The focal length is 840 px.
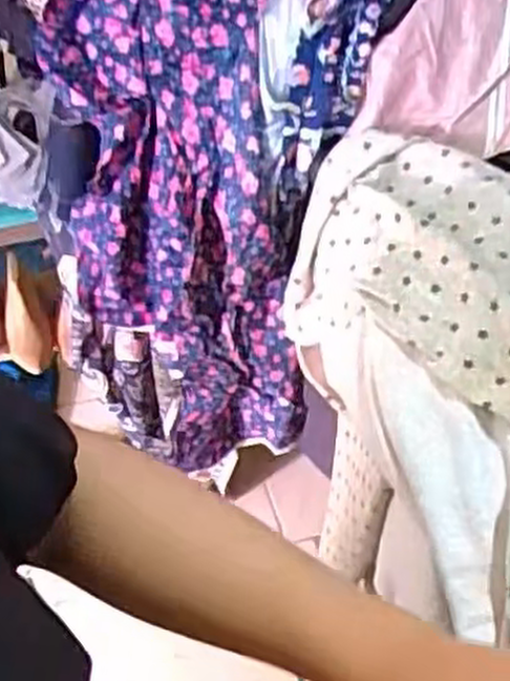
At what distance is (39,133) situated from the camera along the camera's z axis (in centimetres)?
109.9

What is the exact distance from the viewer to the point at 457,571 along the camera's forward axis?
0.483 metres

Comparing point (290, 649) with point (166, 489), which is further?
point (166, 489)

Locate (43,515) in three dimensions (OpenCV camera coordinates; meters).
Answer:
(-0.093, 0.076, 0.359)

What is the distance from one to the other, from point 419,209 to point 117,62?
28.9 centimetres

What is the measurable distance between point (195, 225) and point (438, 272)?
0.244 metres

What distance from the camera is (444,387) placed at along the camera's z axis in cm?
53.2

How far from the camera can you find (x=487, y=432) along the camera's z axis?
50.6 cm

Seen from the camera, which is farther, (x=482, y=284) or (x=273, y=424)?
(x=273, y=424)

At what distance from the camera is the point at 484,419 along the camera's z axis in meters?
0.508

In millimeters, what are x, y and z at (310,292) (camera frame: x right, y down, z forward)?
(43, -33, 685)

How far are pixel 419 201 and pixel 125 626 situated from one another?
3.275 ft

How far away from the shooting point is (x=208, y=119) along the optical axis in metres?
0.696

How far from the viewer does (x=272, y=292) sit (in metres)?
0.798

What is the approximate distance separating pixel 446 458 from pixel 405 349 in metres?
0.082

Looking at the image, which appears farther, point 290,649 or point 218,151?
point 218,151

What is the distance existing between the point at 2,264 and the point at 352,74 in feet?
3.159

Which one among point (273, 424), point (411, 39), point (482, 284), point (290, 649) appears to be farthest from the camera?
point (273, 424)

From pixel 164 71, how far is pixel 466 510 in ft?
1.353

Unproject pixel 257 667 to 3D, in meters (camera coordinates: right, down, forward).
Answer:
(0.005, 0.536, 1.313)

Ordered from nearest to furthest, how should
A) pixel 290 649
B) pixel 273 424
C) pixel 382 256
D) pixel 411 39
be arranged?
pixel 290 649 → pixel 382 256 → pixel 411 39 → pixel 273 424

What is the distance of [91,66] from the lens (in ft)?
2.489

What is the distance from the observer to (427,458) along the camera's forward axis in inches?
20.42
